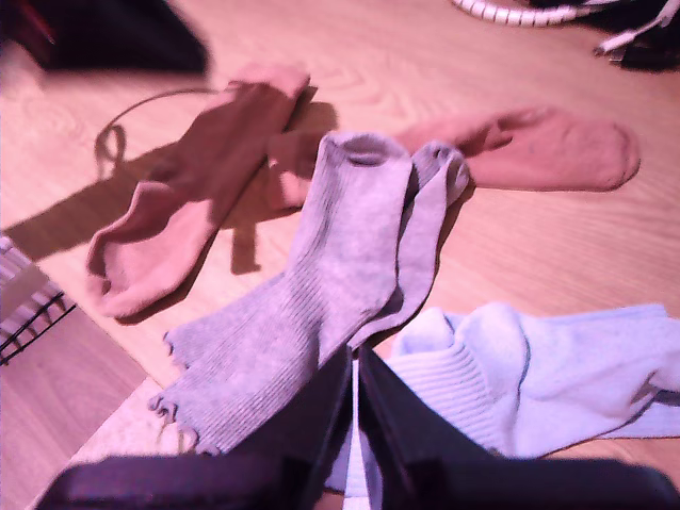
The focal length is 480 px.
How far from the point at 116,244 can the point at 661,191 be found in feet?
1.22

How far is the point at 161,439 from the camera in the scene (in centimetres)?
105.9

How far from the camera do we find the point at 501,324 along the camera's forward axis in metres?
0.26

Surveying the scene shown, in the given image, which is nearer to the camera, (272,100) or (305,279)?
(305,279)

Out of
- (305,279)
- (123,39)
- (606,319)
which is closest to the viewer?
(123,39)

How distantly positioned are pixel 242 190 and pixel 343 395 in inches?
11.75

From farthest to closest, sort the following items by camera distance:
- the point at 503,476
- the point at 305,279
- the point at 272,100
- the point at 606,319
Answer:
1. the point at 272,100
2. the point at 305,279
3. the point at 606,319
4. the point at 503,476

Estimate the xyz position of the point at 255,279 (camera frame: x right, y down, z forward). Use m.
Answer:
(-0.058, 0.017, 0.332)

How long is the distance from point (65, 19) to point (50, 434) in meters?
1.18

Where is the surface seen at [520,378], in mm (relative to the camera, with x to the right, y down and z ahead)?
(94, 64, 250)

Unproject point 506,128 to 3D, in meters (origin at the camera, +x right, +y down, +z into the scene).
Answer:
(0.121, -0.092, 0.351)

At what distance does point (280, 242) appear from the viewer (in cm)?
34.6

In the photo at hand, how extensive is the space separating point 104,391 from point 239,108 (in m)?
0.99

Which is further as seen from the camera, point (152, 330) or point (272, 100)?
point (272, 100)

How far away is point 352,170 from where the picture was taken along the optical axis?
13.56 inches

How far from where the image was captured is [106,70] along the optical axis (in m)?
0.25

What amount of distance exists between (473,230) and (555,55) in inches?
7.62

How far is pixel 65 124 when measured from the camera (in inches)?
18.11

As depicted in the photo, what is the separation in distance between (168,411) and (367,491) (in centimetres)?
11.3

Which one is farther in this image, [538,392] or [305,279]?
[305,279]

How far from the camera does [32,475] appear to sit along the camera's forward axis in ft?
3.54

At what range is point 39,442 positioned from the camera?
1118 millimetres

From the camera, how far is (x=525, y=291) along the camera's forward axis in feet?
0.97
